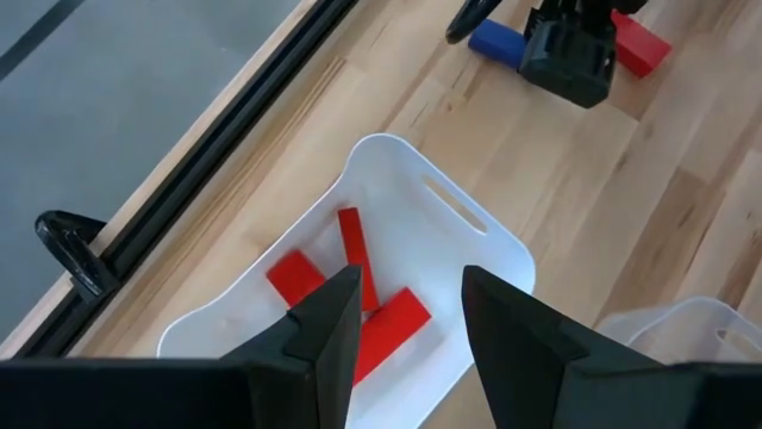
1. Holding the blue block located at [495, 41] still, which way must the gripper be shifted, left or right as the camera sees it, to end up at the blue block located at [495, 41]?
right
2. Looking at this photo, which side of the red block located at [355, 249] holds the blue block located at [495, 41], right or left?
right
3. During a right-to-left gripper sweep in the camera's view, is the red bar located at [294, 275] reached before or after the gripper's present spot?
after
